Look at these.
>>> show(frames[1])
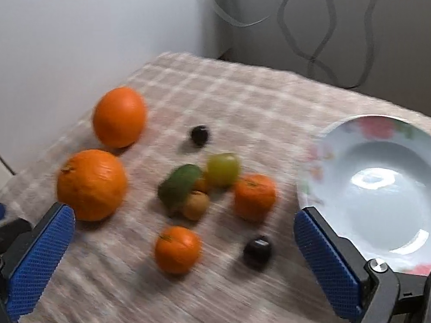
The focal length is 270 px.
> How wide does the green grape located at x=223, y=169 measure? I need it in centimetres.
3.4 cm.
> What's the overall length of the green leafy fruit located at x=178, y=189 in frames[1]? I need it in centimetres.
4.8 cm.
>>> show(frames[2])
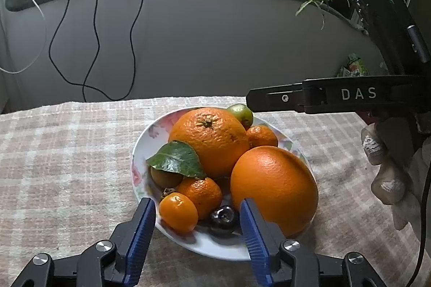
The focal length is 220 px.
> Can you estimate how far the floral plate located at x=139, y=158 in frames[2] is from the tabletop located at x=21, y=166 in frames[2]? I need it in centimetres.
14.3 cm.
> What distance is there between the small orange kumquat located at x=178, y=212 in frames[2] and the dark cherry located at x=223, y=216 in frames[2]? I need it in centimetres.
3.6 cm.
